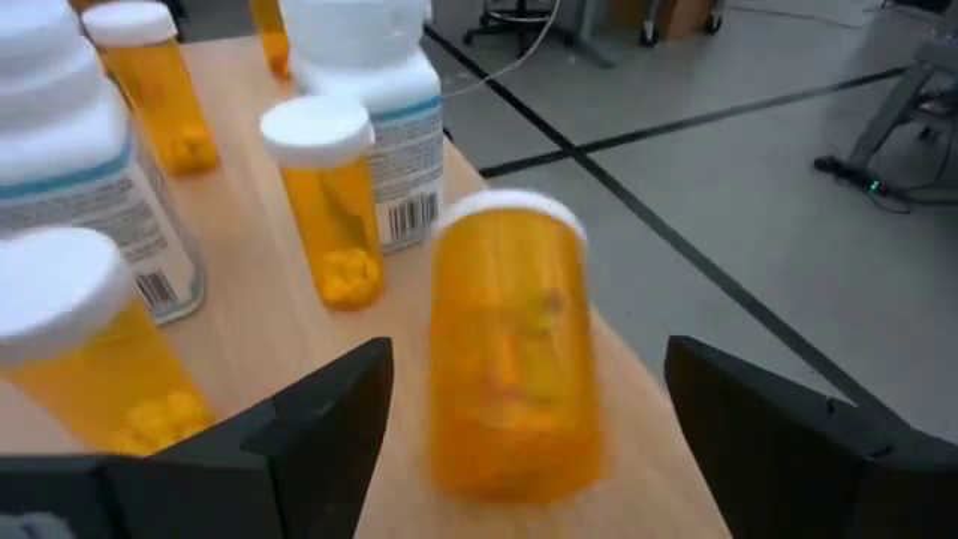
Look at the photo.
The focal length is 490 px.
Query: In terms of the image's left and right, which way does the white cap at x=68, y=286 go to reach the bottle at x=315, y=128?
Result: right
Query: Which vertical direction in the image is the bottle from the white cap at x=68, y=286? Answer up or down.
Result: up
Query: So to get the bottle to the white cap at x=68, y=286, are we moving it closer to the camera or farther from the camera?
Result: closer
